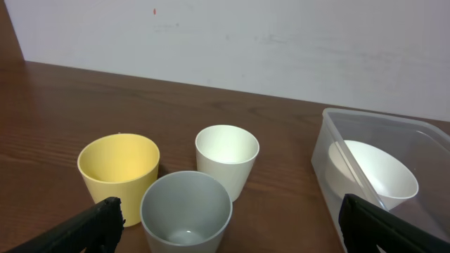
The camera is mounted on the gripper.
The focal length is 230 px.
Should the TCP slide left or right to align with the yellow cup seen at (119, 158)? Tell me briefly. Going by the photo, left.
Which would be closer to the fingertips, the grey cup seen at (186, 204) or the container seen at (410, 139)? Tell me briefly. the grey cup
fingertips to the yellow cup seen at (119, 158), forward component along the gripper's pointing direction only? Tell me briefly. Roughly 15.4 centimeters ahead of the tips.
